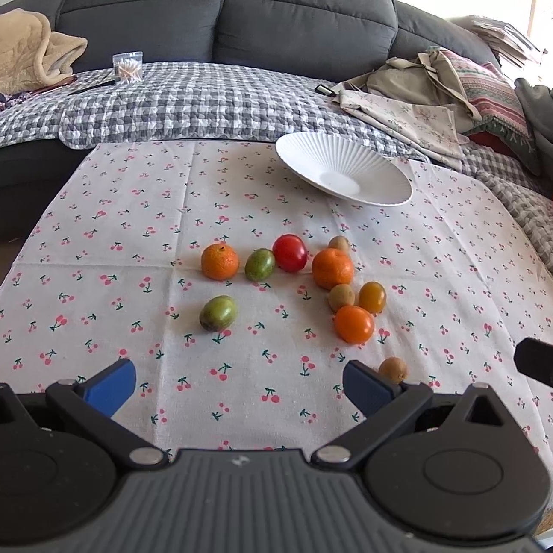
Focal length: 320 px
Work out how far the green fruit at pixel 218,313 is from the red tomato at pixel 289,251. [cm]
10.4 centimeters.
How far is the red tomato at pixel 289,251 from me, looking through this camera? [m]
0.318 meters.
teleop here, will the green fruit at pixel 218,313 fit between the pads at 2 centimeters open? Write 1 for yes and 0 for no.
0
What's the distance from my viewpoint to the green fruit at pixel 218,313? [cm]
26.5 centimeters.
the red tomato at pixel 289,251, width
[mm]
33 millimeters.
